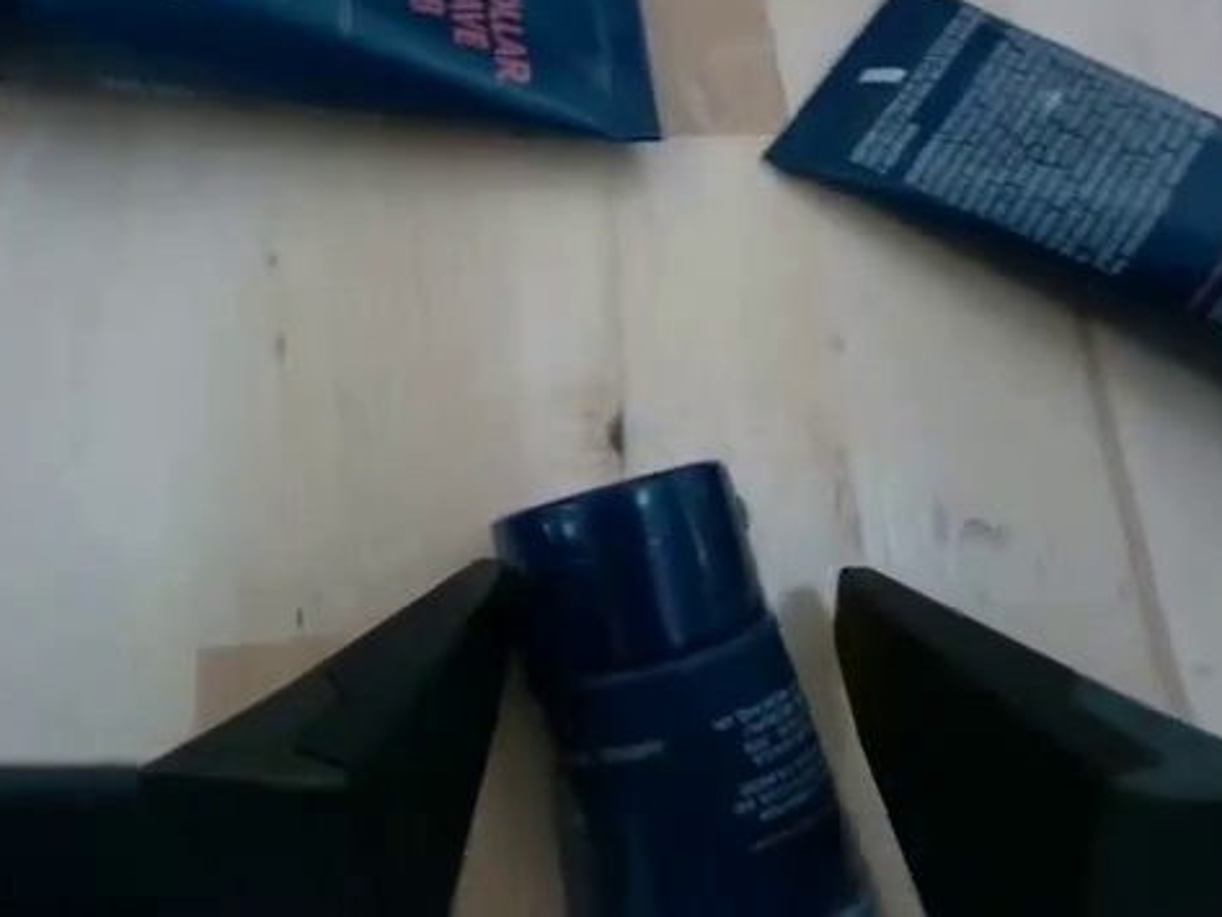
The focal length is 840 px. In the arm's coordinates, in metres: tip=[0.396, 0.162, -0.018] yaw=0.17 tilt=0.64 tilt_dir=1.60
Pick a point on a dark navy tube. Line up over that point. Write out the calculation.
Dark navy tube: at (709, 814)
Going straight down, the gripper lands at: (673, 599)
Offset right in the picture ≈ -0.002 m
Offset up in the picture ≈ -0.023 m
Picture right, in the arm's axes = (cos(yaw), sin(yaw)) = (cos(0.17), sin(0.17)) = (0.986, 0.169)
Picture up, in the arm's axes = (-sin(yaw), cos(yaw)) = (-0.169, 0.986)
Move = offset right · picture right + offset up · picture up = -0.002 · (0.986, 0.169) + (-0.023) · (-0.169, 0.986) = (0.002, -0.023) m
New position = tip + move = (0.396, 0.162) + (0.002, -0.023) = (0.398, 0.139) m
Distance to move = √(0.002² + (-0.023)²) = 0.023 m
Already lined up (within 0.02 m)? 0.023 ≥ 0.02, so no
